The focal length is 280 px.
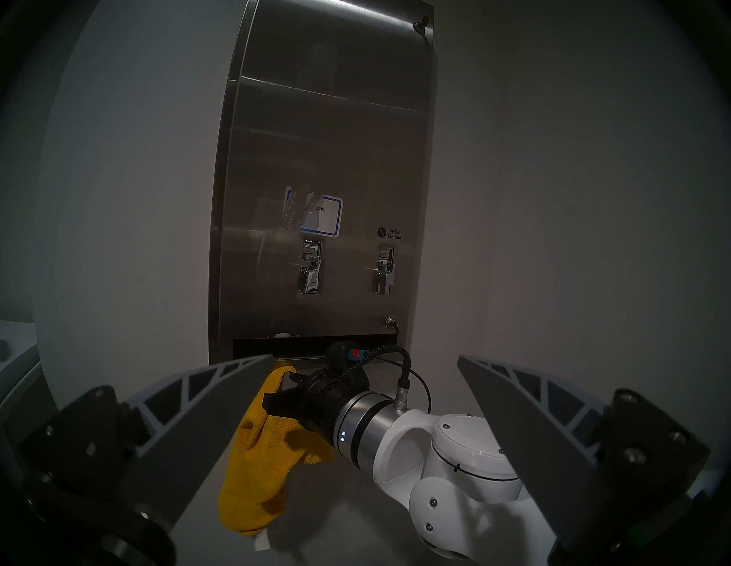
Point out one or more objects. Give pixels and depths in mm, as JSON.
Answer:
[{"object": "steel panel", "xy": [328, 149], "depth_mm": 385}, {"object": "yellow cloth", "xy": [260, 458], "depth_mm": 305}]

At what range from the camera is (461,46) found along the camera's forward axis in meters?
0.516

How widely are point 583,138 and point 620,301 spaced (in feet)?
1.040

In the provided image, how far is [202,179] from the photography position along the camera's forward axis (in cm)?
36.0

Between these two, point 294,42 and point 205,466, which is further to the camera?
point 294,42

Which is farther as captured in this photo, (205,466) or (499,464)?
(499,464)

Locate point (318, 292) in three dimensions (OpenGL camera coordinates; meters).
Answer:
(-0.068, -0.012, -0.410)

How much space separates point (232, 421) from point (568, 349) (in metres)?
0.610

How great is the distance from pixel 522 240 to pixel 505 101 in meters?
0.336

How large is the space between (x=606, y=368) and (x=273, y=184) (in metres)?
0.631

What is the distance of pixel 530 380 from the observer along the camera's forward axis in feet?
0.260

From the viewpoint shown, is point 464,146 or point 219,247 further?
point 464,146

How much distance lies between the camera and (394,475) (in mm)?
220

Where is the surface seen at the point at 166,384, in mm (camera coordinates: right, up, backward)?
(-55, -28, -69)

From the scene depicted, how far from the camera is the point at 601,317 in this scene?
447 millimetres

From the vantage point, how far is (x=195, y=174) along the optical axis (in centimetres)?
35.5

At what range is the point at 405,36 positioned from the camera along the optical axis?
40.4 cm

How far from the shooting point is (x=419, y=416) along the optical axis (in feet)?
0.792
